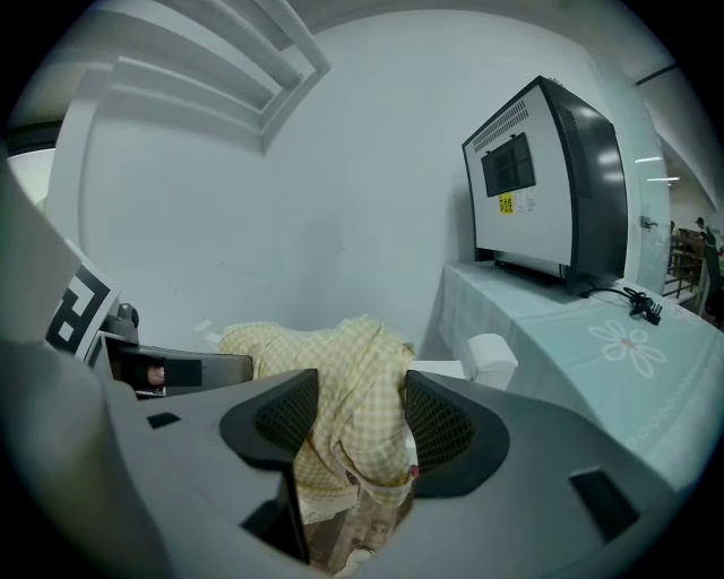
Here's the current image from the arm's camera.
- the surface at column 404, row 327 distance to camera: 93.0 cm
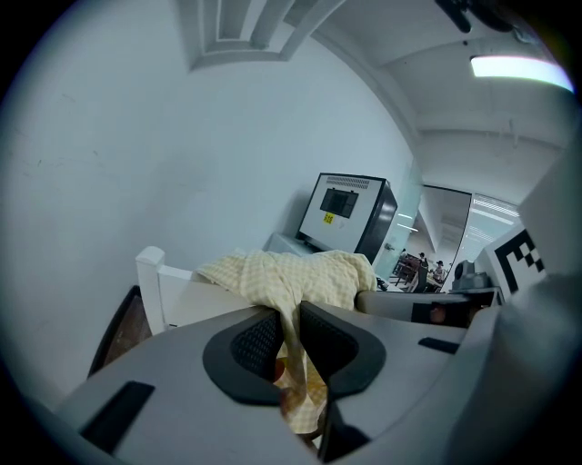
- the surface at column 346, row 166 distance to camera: 106.6 cm
